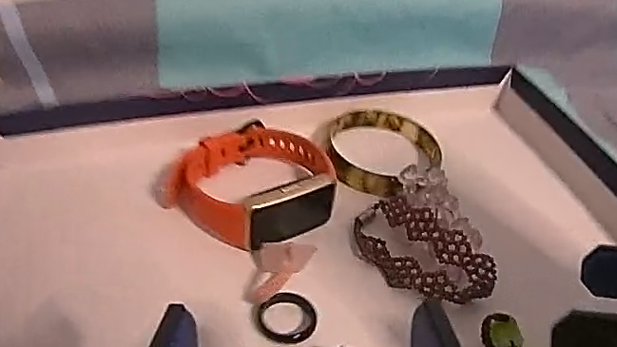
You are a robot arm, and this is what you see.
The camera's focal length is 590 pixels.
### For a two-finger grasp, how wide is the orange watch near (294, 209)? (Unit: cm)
6.8 centimetres

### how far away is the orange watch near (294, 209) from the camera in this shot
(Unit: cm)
23.8 centimetres

